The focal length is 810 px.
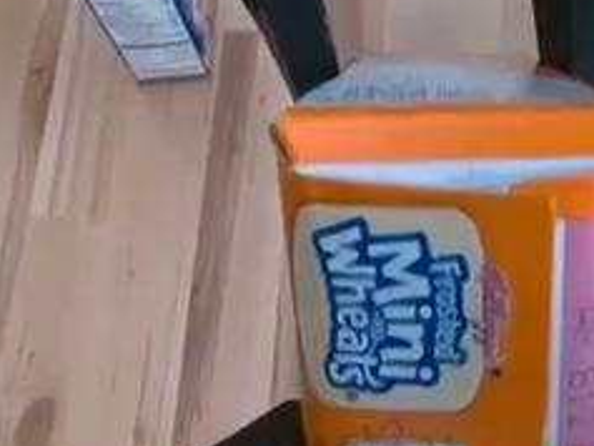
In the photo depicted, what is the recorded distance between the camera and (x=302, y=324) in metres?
0.090

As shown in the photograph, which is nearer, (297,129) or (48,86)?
(297,129)

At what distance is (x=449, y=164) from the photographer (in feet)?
0.266

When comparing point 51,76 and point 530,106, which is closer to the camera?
point 530,106

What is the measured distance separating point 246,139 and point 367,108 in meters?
0.362

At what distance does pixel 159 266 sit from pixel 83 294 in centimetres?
3.9

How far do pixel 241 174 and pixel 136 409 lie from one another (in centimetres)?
13.0

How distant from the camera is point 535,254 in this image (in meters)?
0.080

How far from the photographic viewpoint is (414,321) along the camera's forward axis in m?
0.085

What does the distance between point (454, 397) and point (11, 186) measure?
0.403 metres

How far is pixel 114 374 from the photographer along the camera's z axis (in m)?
0.409

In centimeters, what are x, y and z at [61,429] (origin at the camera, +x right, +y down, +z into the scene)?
(-11.0, 9.9, 40.2)

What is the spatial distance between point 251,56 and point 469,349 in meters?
0.395

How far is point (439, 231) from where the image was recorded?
0.267 feet

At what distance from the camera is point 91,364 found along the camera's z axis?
0.412 metres

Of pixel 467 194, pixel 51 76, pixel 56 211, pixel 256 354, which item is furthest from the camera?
pixel 51 76

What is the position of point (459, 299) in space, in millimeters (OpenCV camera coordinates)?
(17, 8, 83)

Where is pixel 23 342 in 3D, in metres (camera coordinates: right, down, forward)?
(-0.131, 0.059, 0.421)

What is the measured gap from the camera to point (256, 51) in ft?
1.522

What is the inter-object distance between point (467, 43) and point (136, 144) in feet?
0.611

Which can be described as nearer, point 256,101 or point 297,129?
point 297,129

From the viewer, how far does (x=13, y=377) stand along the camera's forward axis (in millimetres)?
415

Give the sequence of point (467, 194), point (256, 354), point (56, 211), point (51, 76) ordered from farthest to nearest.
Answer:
point (51, 76)
point (56, 211)
point (256, 354)
point (467, 194)
